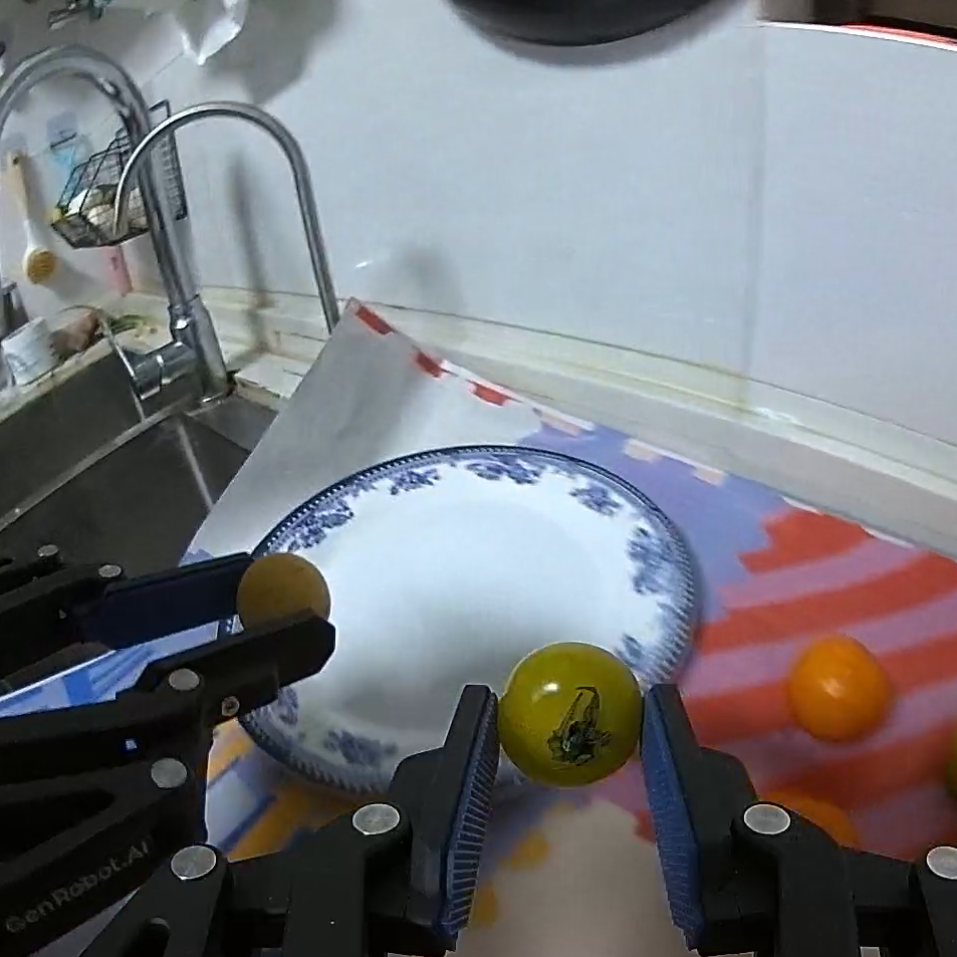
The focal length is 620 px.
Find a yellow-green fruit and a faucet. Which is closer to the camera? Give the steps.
Yellow-green fruit: pixel (572, 704), depth ≈ 11.1 cm
Faucet: pixel (194, 350), depth ≈ 49.4 cm
Comparison: 11.1 < 49.4
Answer: yellow-green fruit
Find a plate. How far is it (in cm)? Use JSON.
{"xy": [456, 558], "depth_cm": 30.0}
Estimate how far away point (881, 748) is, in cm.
20.7
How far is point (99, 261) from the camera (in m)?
0.754
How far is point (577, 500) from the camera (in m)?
0.321
